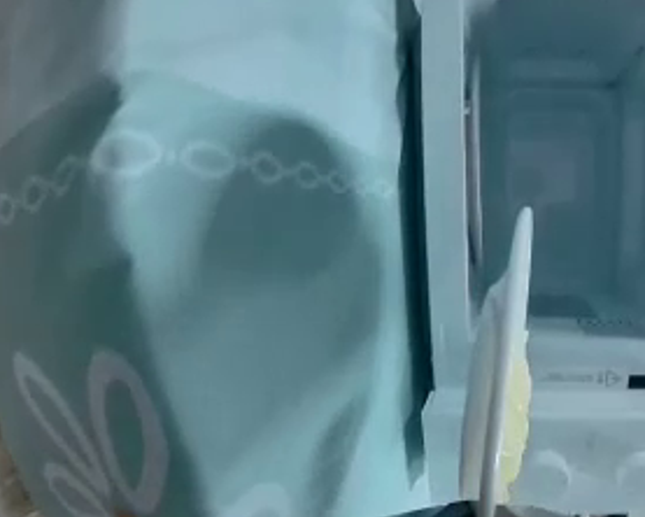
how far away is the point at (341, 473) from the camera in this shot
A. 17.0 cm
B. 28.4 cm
A
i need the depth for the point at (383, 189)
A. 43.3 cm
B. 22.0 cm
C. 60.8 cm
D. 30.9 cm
B
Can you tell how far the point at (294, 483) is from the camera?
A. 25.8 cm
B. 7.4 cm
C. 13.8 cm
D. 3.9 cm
C
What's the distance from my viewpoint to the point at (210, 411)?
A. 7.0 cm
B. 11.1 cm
B
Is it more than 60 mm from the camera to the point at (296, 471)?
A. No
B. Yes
B
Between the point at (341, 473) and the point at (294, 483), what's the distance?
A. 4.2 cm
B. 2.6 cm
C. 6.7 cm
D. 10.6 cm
A
